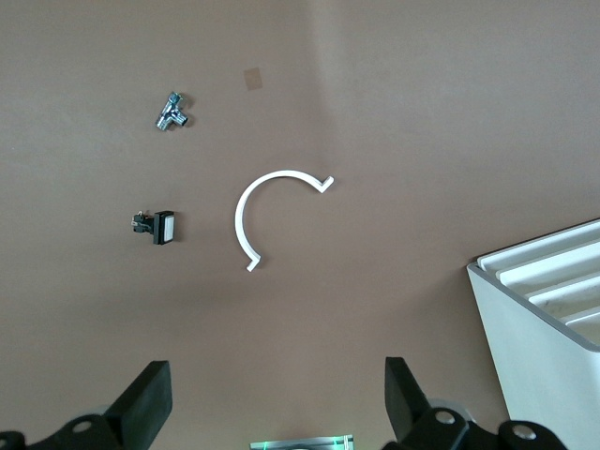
The distance from the camera to point (539, 136) is 56.2 centimeters.
The table seen at (277, 402) has a depth from the camera of 66.1 centimeters.
The distance between the lens and point (149, 227) is 58.2 centimeters.
The estimated distance from point (149, 227) to the table seen at (277, 402) is 38.6 centimeters.
In camera coordinates, point (301, 62) has a depth of 54.5 centimeters.
When point (300, 360) and point (181, 92) are compared by camera distance, the farther is point (300, 360).
Point (466, 331) appears at a camera distance of 63.0 centimeters.
